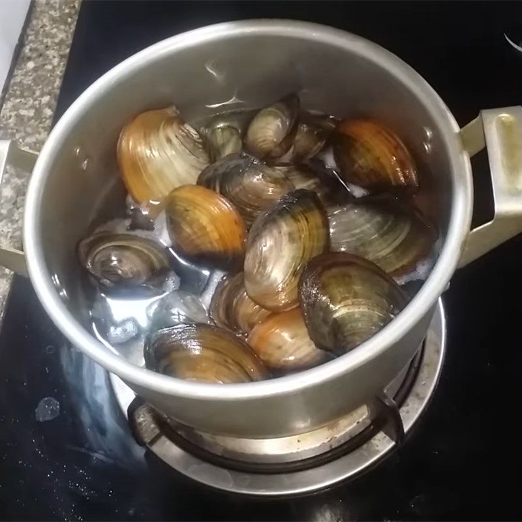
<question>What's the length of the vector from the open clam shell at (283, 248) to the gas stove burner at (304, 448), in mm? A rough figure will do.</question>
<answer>Roughly 129 mm.</answer>
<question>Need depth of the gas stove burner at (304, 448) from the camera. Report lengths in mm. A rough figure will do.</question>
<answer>Roughly 645 mm.</answer>
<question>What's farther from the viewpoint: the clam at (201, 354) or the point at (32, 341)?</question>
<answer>The point at (32, 341).</answer>
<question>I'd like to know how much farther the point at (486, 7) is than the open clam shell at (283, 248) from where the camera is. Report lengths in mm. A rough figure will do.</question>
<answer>Roughly 147 mm.</answer>
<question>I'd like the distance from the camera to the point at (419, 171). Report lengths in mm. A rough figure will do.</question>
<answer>Roughly 648 mm.</answer>
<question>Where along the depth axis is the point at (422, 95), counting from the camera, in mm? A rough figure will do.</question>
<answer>Roughly 591 mm.</answer>
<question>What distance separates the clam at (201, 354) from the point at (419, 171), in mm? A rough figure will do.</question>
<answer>Roughly 184 mm.</answer>
